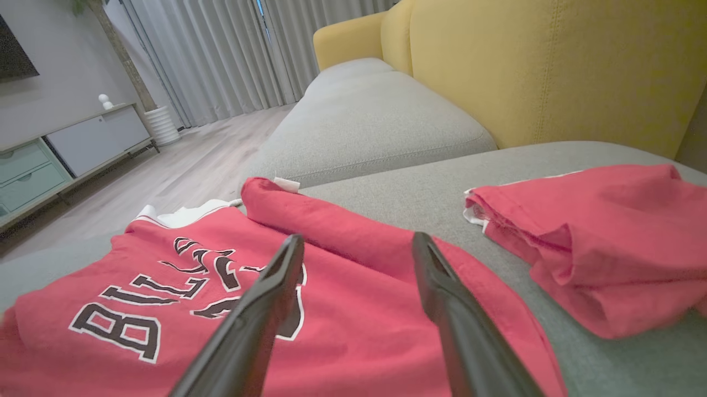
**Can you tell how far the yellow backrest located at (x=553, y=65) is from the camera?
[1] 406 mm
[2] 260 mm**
1

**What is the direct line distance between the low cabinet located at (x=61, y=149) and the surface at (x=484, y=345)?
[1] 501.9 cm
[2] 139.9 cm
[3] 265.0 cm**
3

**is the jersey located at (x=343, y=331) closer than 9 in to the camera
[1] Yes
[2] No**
1

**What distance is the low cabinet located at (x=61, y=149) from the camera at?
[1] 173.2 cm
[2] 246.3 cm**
1

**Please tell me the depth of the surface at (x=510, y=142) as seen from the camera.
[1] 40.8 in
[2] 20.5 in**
2

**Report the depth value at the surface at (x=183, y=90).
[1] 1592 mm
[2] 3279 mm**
2

